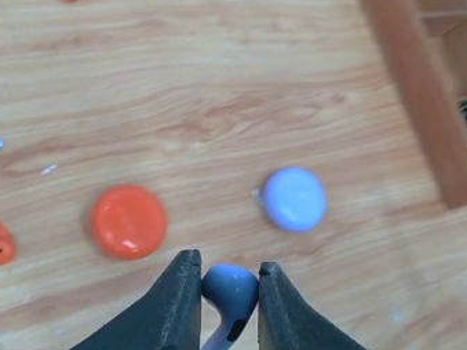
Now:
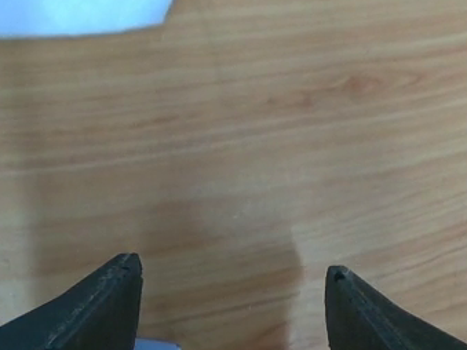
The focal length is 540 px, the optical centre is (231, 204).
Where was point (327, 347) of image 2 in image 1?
[78, 149]
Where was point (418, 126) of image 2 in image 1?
[110, 57]
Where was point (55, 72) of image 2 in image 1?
out of view
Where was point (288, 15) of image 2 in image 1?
[41, 12]
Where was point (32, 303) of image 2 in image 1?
out of view
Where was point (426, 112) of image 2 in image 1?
[113, 52]
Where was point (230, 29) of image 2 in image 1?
[14, 17]
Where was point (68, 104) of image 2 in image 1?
out of view
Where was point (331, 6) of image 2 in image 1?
[61, 9]
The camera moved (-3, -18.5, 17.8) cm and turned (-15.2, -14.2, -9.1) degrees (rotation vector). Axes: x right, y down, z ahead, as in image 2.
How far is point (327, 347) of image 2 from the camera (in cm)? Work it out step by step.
Same point in image 1: (78, 149)
Lens distortion: small
Without the rotation = (78, 149) rotated by (15.2, 14.2, 9.1) degrees = (233, -13)
Disparity in y = -13 - 347 = -360 px
Pixels from centre = -13 - 204 = -217 px
Depth = (focal length × move down - pixels from centre × move ahead) / disparity = (540 × (-18.5) - (-217) × 17.8) / (-360) = (-9990 - (-3862.6)) / (-360) = -6127.4 / (-360) = 17.0 cm
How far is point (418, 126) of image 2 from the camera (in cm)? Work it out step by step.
Same point in image 1: (110, 57)
Lens distortion: small
Without the rotation = (110, 57) rotated by (15.2, 14.2, 9.1) degrees = (279, -117)
Disparity in y = -117 - 126 = -243 px
Pixels from centre = -117 - 204 = -321 px
Depth = (focal length × move down - pixels from centre × move ahead) / disparity = (540 × (-18.5) - (-321) × 17.8) / (-243) = (-9990 - (-5713.8)) / (-243) = -4276.2 / (-243) = 17.6 cm
